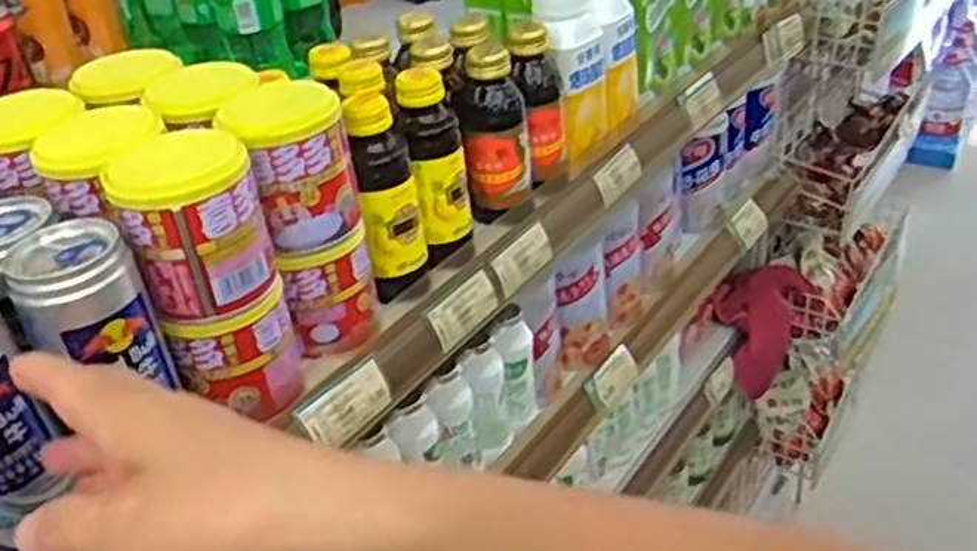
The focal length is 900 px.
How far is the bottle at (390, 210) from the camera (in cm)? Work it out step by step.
Opposite edges: (365, 92), (403, 292)
Real span ≈ 12.2 cm
Span in the image = sqrt((403 - 365)^2 + (292 - 92)^2) = 204 px
Depth = focal length * real span / span in the image = 900 * 12.2 / 204 = 53.8 cm
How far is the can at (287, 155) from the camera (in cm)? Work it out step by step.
Opposite edges: (262, 84), (339, 239)
Real span ≈ 9.3 cm
Span in the image = sqrt((339 - 262)^2 + (239 - 84)^2) = 173 px
Depth = focal length * real span / span in the image = 900 * 9.3 / 173 = 48.4 cm
